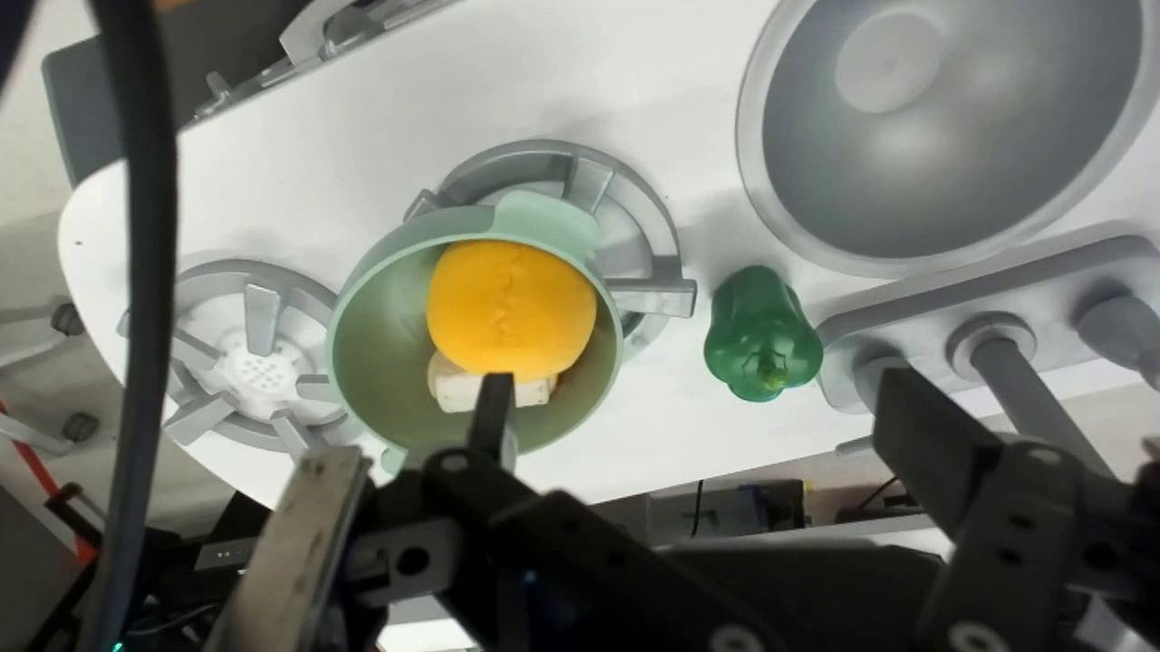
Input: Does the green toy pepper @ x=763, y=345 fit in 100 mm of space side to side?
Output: yes
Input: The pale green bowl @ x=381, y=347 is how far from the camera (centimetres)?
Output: About 28.1 cm.
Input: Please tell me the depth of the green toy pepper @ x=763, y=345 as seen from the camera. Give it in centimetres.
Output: Roughly 27.8 cm from the viewpoint.
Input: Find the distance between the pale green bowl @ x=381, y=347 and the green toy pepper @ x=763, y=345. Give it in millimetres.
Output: Somewhere around 161 mm.
